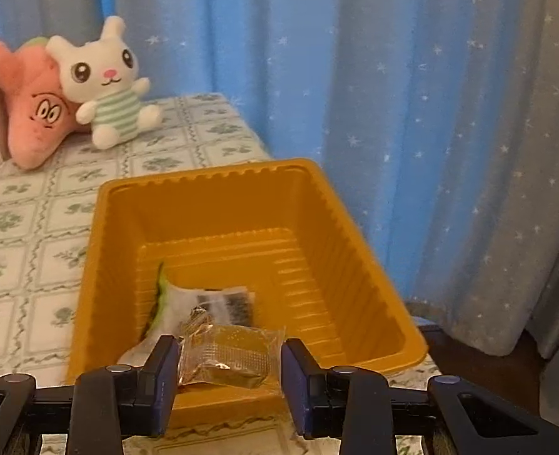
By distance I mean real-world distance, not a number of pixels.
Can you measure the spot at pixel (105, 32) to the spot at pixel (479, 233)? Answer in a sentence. I'd say 38.8 inches.
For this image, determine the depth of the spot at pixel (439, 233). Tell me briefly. Looks like 46.8 inches.
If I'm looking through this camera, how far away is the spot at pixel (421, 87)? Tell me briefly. 36.4 inches.
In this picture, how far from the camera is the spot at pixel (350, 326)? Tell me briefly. About 13.7 inches.
